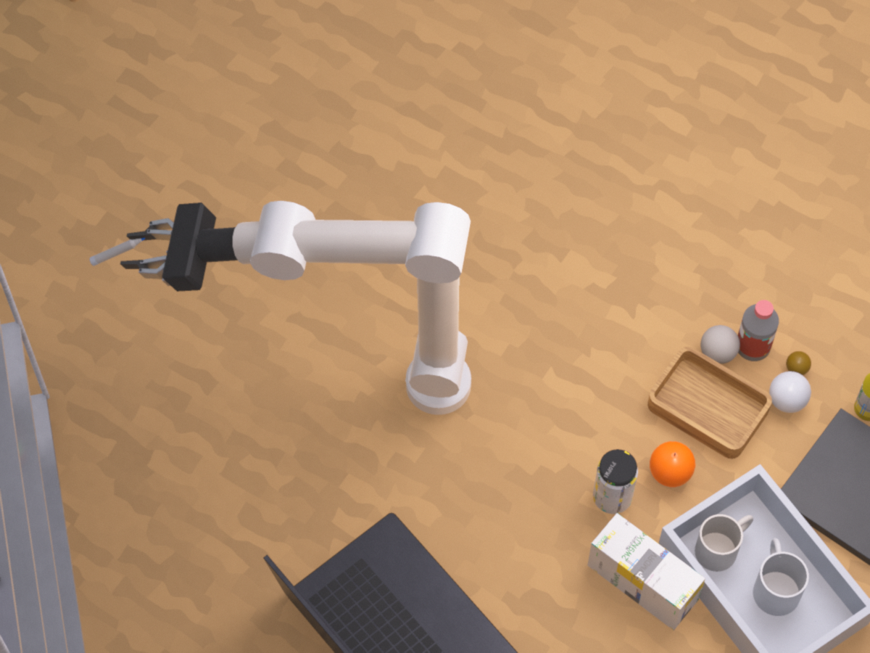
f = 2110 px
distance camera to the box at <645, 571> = 11.0 feet.
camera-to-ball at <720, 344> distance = 11.7 feet.
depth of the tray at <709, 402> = 11.8 feet.
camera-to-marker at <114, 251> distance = 11.0 feet.
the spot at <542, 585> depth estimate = 11.3 feet.
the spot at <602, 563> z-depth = 11.2 feet.
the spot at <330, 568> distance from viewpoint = 11.3 feet.
